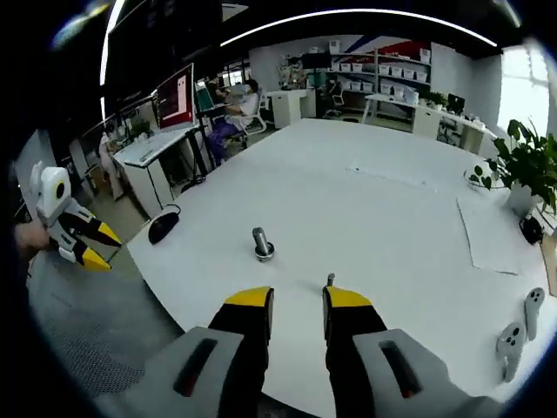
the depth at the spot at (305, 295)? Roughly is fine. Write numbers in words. Twenty-six centimetres
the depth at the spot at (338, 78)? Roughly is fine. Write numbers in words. Four hundred seventy-one centimetres
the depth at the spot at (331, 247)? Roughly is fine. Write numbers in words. Thirty-three centimetres
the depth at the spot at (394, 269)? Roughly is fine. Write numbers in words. Twenty-seven centimetres
